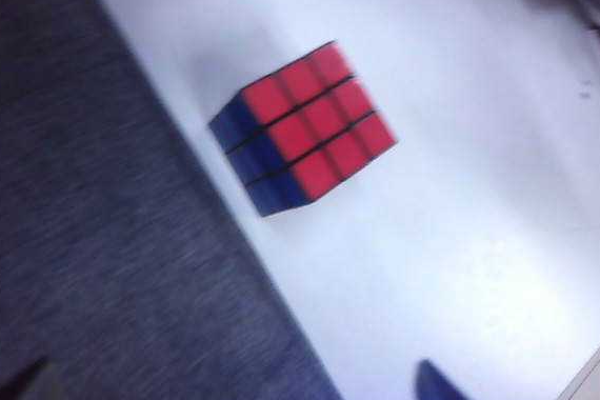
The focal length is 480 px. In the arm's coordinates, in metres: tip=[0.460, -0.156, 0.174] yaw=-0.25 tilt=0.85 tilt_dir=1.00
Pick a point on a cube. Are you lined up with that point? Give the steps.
Cube: at (297, 131)
Spot straight below the gripper: (159, 335)
Offset right in the picture ≈ 0.045 m
Offset up in the picture ≈ 0.084 m
Picture right, in the arm's axes = (cos(yaw), sin(yaw)) = (cos(-0.25), sin(-0.25)) = (0.969, -0.247)
Picture up, in the arm's axes = (-sin(yaw), cos(yaw)) = (0.247, 0.969)
Move = offset right × picture right + offset up × picture up = 0.045 × (0.969, -0.247) + 0.084 × (0.247, 0.969) = (0.064, 0.070) m
New position = tip + move = (0.460, -0.156) + (0.064, 0.070) = (0.524, -0.086) m
Distance to move = √(0.064² + 0.070²) = 0.095 m
Lined up (within 0.02 m)? 0.095 ≥ 0.02, so no
